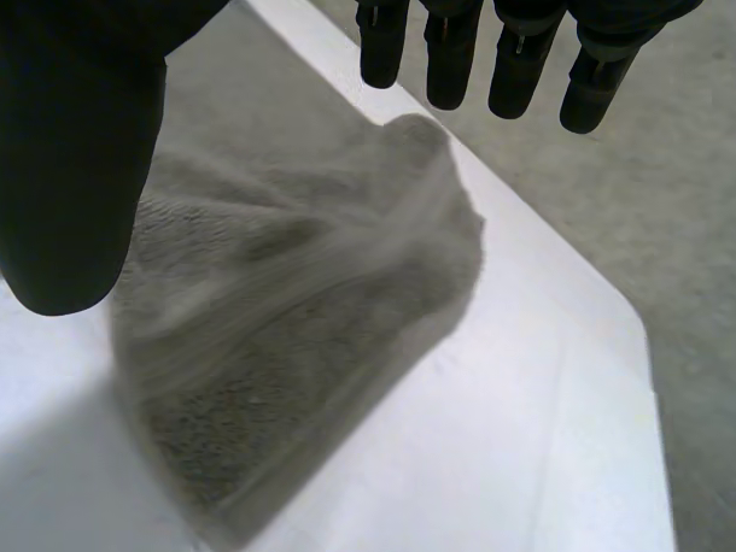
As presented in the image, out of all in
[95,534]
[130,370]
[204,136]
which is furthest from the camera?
[204,136]

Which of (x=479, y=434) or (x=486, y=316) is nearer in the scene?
(x=479, y=434)

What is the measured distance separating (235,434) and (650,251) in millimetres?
585

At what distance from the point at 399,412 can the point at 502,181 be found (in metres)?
0.455

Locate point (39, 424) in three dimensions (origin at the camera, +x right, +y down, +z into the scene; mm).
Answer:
(-118, 54, 167)

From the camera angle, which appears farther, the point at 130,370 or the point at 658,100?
the point at 658,100

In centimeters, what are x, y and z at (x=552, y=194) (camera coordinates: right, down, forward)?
(24.2, -10.7, 62.7)

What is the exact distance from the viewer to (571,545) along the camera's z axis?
0.285 m

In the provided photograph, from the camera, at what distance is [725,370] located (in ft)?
2.069

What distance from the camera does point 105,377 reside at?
0.190m

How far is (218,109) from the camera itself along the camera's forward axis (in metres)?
0.354

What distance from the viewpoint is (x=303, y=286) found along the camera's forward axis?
28.6 centimetres

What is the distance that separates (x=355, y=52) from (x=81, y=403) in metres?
0.566

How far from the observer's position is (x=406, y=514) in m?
0.233

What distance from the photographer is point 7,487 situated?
0.499ft

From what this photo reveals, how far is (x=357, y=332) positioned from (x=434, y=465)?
87 millimetres

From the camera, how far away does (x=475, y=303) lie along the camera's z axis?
0.395m

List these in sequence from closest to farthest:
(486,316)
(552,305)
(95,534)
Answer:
(95,534), (486,316), (552,305)

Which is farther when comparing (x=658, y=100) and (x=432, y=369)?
(x=658, y=100)

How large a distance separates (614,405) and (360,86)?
43.0cm

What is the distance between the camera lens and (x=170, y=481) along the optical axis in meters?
0.181

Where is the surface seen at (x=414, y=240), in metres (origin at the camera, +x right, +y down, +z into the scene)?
(0.039, -0.030, 0.398)

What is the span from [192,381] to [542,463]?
0.772ft
